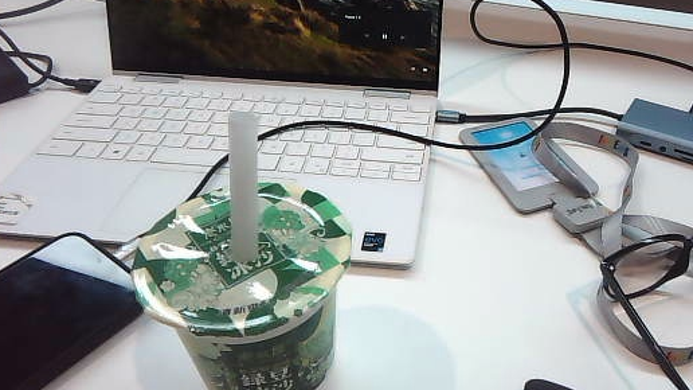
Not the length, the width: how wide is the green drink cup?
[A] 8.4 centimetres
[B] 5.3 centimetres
A
